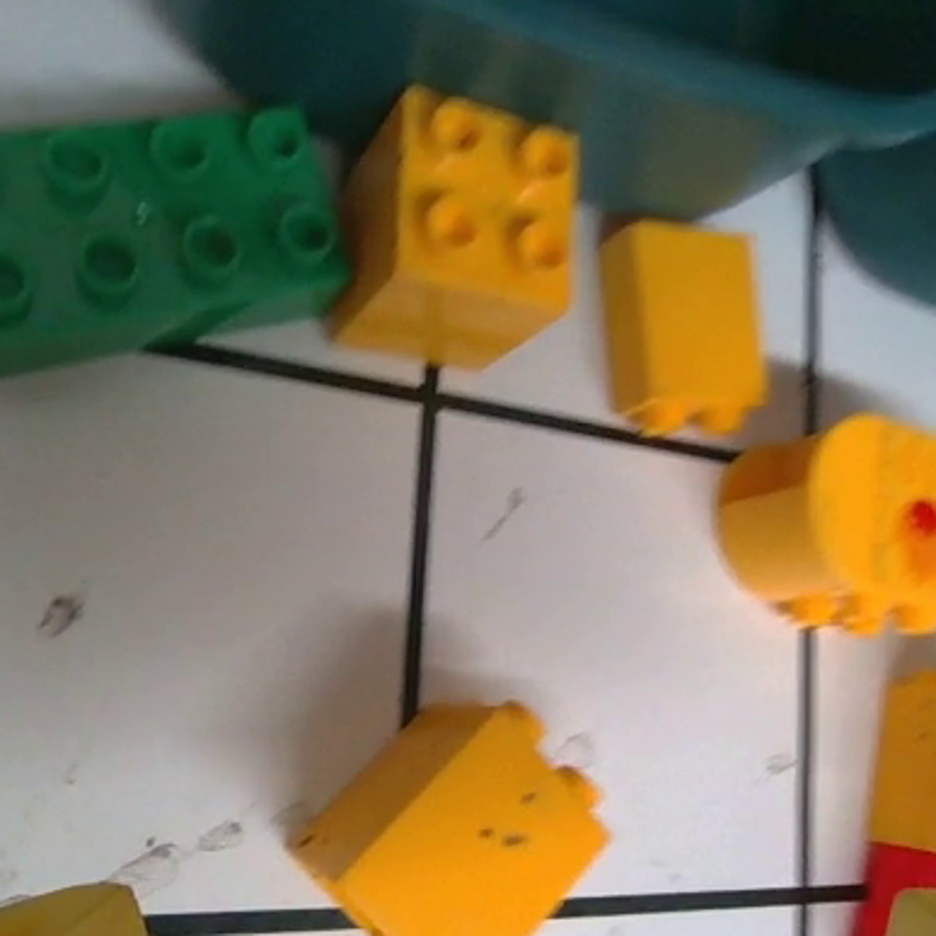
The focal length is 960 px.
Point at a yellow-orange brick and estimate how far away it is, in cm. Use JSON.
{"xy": [460, 194], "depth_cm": 15.4}
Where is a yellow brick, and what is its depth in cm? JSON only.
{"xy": [460, 835], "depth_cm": 15.3}
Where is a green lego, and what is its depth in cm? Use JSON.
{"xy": [88, 240], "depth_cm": 14.3}
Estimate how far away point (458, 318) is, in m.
0.167
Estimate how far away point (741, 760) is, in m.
0.217
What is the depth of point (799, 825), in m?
0.222
